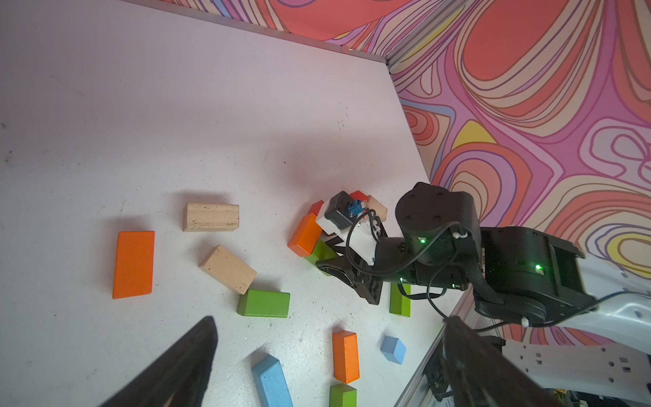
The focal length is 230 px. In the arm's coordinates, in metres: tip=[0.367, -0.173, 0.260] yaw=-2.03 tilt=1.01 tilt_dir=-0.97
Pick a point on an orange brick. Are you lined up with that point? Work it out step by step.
Orange brick: at (134, 259)
Going straight down, the gripper lands at: (202, 305)
Offset right in the image ≈ -0.075 m
Offset up in the image ≈ 0.043 m
Image right, in the arm's axes = (cos(yaw), sin(yaw)) = (cos(-2.03), sin(-2.03)) = (-0.443, -0.896)
Image up, in the arm's axes = (-sin(yaw), cos(yaw)) = (0.896, -0.443)
Move = offset right × image right + offset up × image up = -0.075 × (-0.443, -0.896) + 0.043 × (0.896, -0.443) = (0.072, 0.048) m
New position = tip + move = (0.367, -0.173) + (0.072, 0.048) = (0.439, -0.125) m
Length of the move = √(0.072² + 0.048²) = 0.087 m
Lined up (within 0.02 m)? 0.087 ≥ 0.02, so no
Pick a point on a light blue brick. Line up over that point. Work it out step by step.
Light blue brick: at (394, 349)
Going straight down, the gripper lands at: (202, 305)
Offset right in the image ≈ 0.320 m
Offset up in the image ≈ -0.078 m
Image right, in the arm's axes = (cos(yaw), sin(yaw)) = (cos(-2.03), sin(-2.03)) = (-0.443, -0.896)
Image up, in the arm's axes = (-sin(yaw), cos(yaw)) = (0.896, -0.443)
Move = offset right × image right + offset up × image up = 0.320 × (-0.443, -0.896) + (-0.078) × (0.896, -0.443) = (-0.212, -0.252) m
New position = tip + move = (0.367, -0.173) + (-0.212, -0.252) = (0.155, -0.425) m
Length of the move = √((-0.212)² + (-0.252)²) = 0.329 m
Lined up to begin with (within 0.02 m)? 0.329 ≥ 0.02, so no
